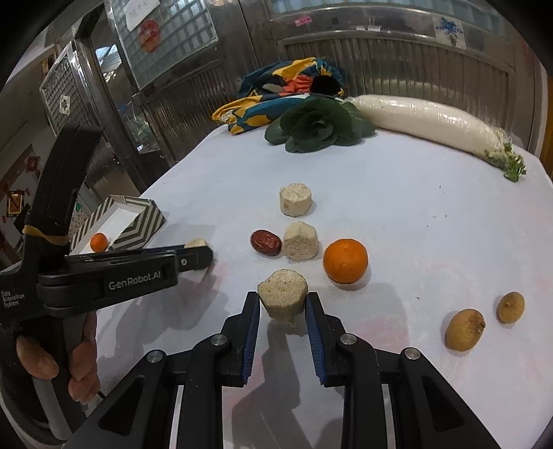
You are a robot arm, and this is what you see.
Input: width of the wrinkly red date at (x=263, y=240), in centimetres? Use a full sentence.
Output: The wrinkly red date at (x=263, y=240) is roughly 1.8 centimetres across.
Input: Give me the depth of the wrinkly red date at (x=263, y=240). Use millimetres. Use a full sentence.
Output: From the lens, the wrinkly red date at (x=263, y=240) is about 177 millimetres away.
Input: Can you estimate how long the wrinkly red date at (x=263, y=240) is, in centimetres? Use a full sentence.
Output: The length of the wrinkly red date at (x=263, y=240) is about 2.9 centimetres.
